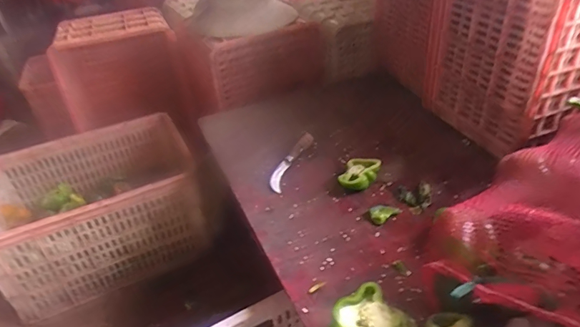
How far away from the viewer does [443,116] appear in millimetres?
1009

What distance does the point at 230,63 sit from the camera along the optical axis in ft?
4.95

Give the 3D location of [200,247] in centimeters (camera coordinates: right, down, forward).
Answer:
(-26.5, 25.0, 122.7)

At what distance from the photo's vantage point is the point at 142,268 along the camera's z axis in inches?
49.85

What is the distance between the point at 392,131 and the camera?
1.04 m

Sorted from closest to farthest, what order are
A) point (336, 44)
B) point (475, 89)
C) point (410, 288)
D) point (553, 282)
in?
point (553, 282) < point (410, 288) < point (475, 89) < point (336, 44)

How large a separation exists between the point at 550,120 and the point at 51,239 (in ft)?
3.98

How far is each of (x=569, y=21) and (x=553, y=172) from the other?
329 mm

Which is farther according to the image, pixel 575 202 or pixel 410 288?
pixel 410 288

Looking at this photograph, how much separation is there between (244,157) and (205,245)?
363 mm

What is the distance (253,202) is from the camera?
0.85 metres

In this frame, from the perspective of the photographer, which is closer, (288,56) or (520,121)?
(520,121)

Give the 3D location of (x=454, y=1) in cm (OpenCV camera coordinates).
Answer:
(36.4, -35.8, 91.3)

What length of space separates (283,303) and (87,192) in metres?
1.30

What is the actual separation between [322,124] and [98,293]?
85.7 centimetres

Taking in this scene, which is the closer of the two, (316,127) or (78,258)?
(316,127)

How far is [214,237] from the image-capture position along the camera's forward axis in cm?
120.4

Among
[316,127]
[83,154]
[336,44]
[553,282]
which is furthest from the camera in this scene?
[83,154]

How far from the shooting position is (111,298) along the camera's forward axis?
48.40 inches

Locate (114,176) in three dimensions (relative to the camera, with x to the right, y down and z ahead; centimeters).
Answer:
(-73.3, 5.3, 172.4)

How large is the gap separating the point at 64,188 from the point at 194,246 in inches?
30.15

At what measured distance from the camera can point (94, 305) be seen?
1.24 metres

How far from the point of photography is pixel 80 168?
1.64m
